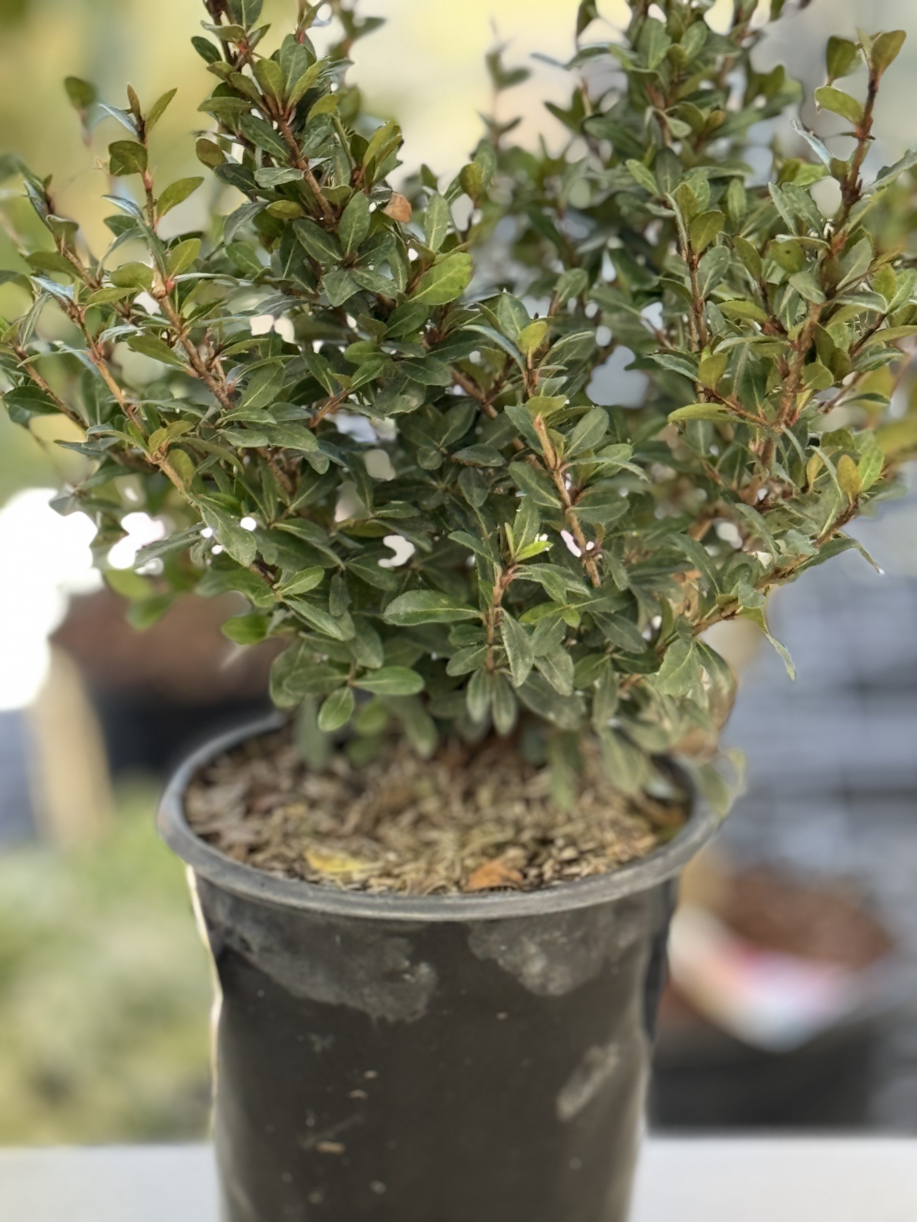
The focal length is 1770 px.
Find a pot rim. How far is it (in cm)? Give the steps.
Location: (411, 904)
Endpoints: (162, 836), (680, 870)
Size in the image = sqrt((680 - 162)^2 + (870 - 836)^2) = 519 px
Real size ≈ 16.4 cm
Distance = focal length * real size / size in the image = 1770 * 16.4 / 519 = 55.9 cm
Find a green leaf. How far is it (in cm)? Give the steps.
Location: (427, 609)
Endpoints: (385, 609), (478, 611)
Size in the image = sqrt((478 - 385)^2 + (611 - 609)^2) = 93 px
Real size ≈ 2.7 cm
Distance = focal length * real size / size in the image = 1770 * 2.7 / 93 = 51.4 cm
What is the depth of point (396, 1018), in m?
0.565
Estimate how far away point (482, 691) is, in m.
0.551
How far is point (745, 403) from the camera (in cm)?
50.2
